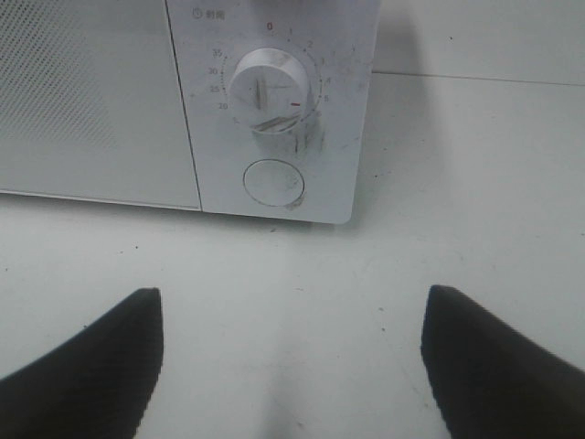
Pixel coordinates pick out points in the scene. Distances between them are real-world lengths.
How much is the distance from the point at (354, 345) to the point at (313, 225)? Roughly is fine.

approximately 91 mm

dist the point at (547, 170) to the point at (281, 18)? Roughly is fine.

approximately 265 mm

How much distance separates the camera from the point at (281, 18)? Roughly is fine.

approximately 200 mm

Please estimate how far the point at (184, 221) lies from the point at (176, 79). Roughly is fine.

approximately 109 mm

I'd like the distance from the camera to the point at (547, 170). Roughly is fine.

approximately 360 mm

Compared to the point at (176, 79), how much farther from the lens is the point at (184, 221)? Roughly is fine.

approximately 78 mm

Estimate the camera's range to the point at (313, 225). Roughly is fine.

approximately 306 mm

